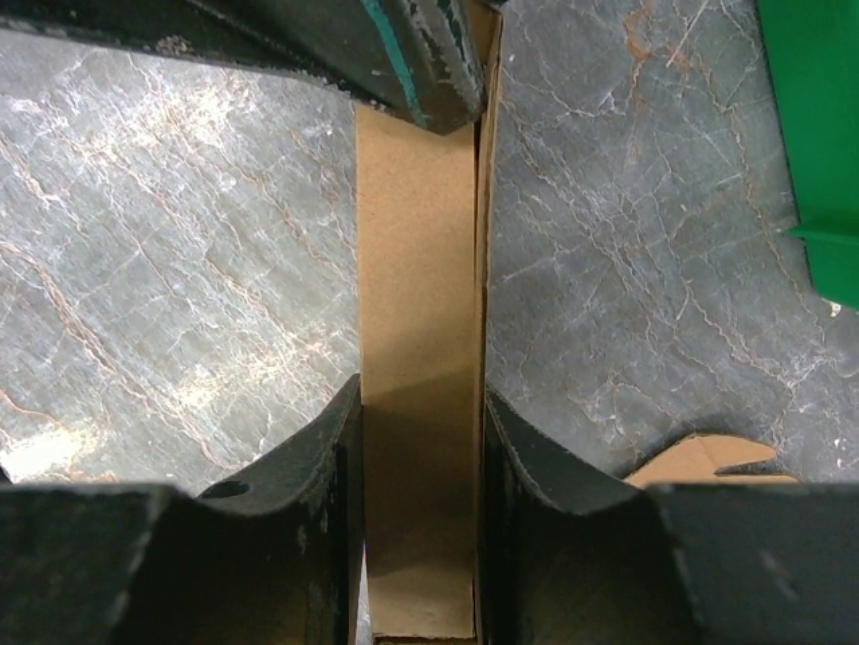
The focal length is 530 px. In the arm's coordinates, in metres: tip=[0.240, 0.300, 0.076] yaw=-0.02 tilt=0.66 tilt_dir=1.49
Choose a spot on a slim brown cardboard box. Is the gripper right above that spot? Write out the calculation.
Slim brown cardboard box: pixel (424, 184)
Spot straight below the gripper: (419, 387)
Gap right in the image ≈ 0.000 m
Gap up in the image ≈ 0.055 m
Image right, in the arm's axes = (cos(yaw), sin(yaw)) = (cos(-0.02), sin(-0.02)) = (1.000, -0.020)
Image up, in the arm's axes = (-sin(yaw), cos(yaw)) = (0.020, 1.000)
Move = gap right * image right + gap up * image up = 0.000 * (1.000, -0.020) + 0.055 * (0.020, 1.000) = (0.001, 0.055) m
New position = tip + move = (0.240, 0.300) + (0.001, 0.055) = (0.241, 0.355) m
Length of the move = sqrt(0.001^2 + 0.055^2) = 0.055 m
Lined up (within 0.02 m)? 0.055 >= 0.02, so no
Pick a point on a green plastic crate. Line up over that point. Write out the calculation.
Green plastic crate: pixel (810, 34)
Spot straight below the gripper: (419, 387)
Gap right in the image ≈ 0.123 m
Gap up in the image ≈ 0.101 m
Image right, in the arm's axes = (cos(yaw), sin(yaw)) = (cos(-0.02), sin(-0.02)) = (1.000, -0.020)
Image up, in the arm's axes = (-sin(yaw), cos(yaw)) = (0.020, 1.000)
Move = gap right * image right + gap up * image up = 0.123 * (1.000, -0.020) + 0.101 * (0.020, 1.000) = (0.125, 0.099) m
New position = tip + move = (0.240, 0.300) + (0.125, 0.099) = (0.365, 0.399) m
Length of the move = sqrt(0.125^2 + 0.099^2) = 0.159 m
Lined up already (within 0.02 m)? 0.159 >= 0.02, so no
